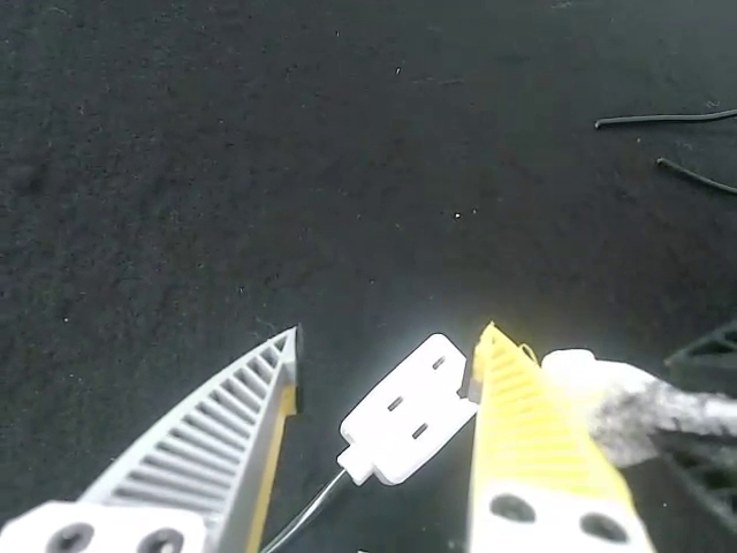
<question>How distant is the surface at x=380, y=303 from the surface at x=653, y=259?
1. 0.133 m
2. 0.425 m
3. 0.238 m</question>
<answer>1. 0.133 m</answer>
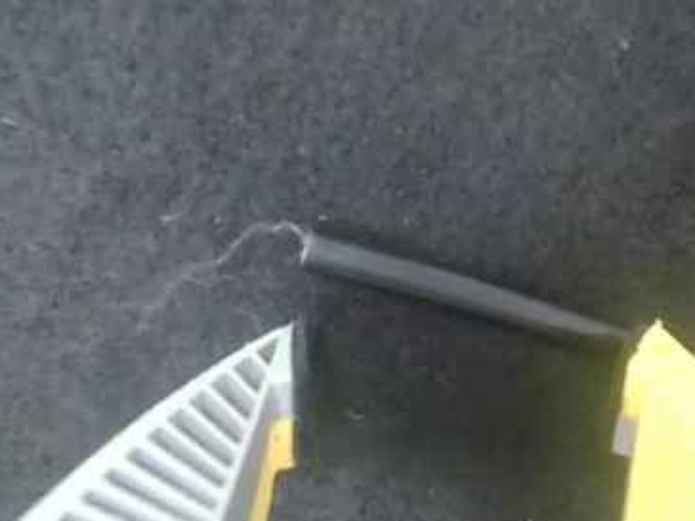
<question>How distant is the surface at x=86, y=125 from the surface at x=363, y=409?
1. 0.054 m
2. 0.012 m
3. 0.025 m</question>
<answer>1. 0.054 m</answer>
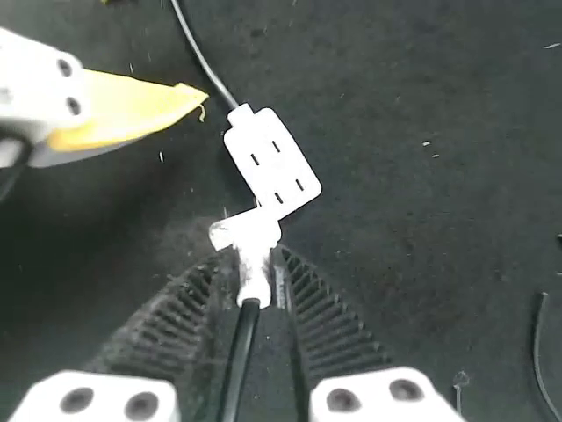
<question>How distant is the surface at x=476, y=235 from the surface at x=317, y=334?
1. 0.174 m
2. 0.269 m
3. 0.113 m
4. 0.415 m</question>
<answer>1. 0.174 m</answer>
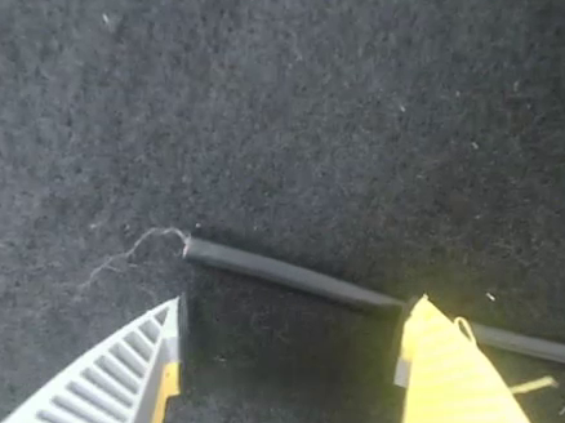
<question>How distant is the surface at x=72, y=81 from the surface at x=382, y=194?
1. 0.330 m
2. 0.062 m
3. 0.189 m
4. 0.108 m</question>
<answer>2. 0.062 m</answer>
